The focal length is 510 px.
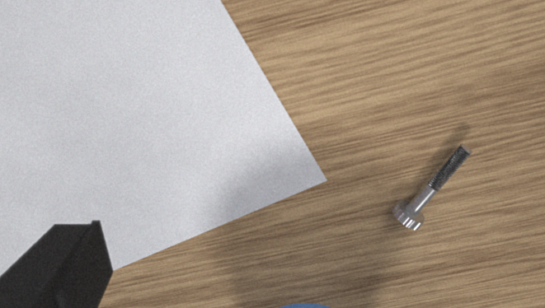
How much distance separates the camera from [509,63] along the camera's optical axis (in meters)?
0.189

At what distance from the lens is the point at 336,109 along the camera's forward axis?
0.202 metres

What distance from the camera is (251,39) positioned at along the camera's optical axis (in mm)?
187

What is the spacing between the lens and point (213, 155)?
0.214 meters

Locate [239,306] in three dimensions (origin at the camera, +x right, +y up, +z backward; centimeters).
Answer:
(-1.7, -7.8, -26.4)

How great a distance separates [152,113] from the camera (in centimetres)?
20.4

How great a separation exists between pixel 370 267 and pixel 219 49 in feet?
0.425

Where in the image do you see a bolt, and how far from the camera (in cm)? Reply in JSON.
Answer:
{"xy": [430, 188], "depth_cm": 20.9}

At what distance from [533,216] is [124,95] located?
0.186m

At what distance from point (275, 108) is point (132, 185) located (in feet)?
0.238

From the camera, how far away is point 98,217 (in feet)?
0.766

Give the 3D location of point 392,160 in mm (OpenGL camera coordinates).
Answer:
(51, -3, -214)

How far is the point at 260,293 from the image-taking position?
0.848 feet

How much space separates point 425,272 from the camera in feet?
0.815
